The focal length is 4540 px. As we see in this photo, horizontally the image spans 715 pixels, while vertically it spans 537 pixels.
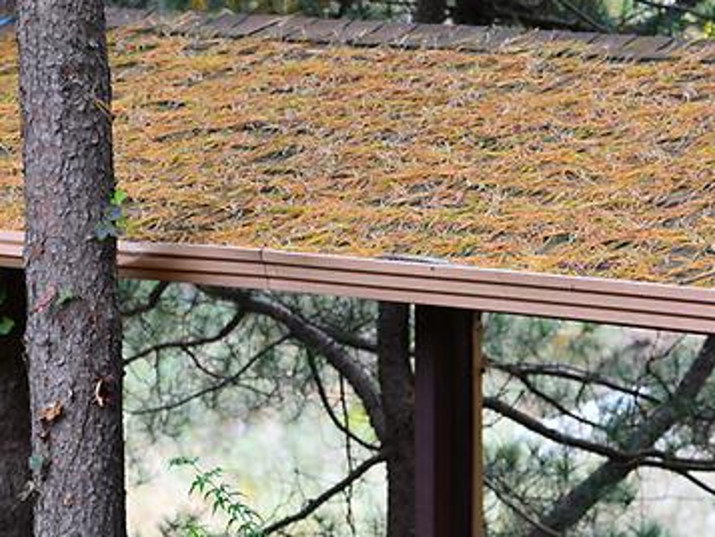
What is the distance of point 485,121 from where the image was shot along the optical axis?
17.5 meters

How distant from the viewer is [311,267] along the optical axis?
15.3 meters

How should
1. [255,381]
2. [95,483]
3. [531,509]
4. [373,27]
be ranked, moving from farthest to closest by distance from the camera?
[255,381]
[531,509]
[373,27]
[95,483]

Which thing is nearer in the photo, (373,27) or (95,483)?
(95,483)

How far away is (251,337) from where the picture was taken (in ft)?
97.9

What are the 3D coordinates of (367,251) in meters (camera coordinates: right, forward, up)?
(0.03, 15.25, 0.06)

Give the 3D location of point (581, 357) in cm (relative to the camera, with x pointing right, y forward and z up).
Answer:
(146, 2960, -58)

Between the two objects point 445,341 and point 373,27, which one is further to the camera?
point 373,27

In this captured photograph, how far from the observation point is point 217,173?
56.8 feet

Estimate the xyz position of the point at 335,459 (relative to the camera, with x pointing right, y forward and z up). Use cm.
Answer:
(-26, 5411, -228)

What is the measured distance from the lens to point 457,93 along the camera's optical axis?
18307mm

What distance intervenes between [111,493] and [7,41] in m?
5.36

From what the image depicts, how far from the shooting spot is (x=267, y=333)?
29.0 m

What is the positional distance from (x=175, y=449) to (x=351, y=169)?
35.3m

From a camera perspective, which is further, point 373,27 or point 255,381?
point 255,381

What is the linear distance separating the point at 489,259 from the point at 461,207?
3.46 ft

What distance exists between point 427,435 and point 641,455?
1022 centimetres

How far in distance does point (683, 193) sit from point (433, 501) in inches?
74.0

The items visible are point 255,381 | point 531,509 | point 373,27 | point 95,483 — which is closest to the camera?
point 95,483

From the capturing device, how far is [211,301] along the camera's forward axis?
29.4 meters

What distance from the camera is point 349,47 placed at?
1984 centimetres

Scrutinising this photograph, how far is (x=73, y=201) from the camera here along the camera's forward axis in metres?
16.1

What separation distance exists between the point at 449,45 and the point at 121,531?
3.90 meters
